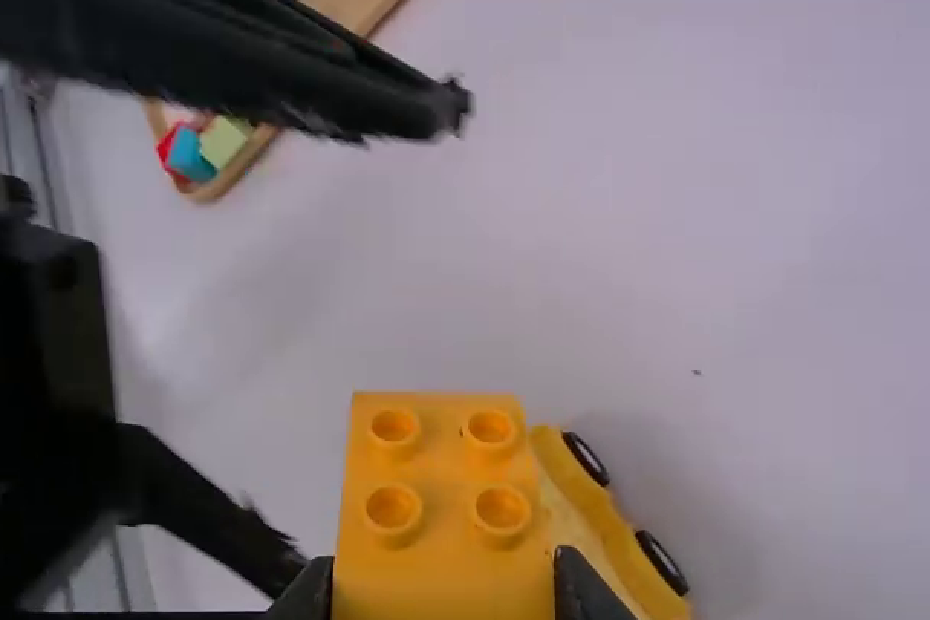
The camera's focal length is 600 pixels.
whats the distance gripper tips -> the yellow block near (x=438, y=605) 1.3 centimetres, roughly.
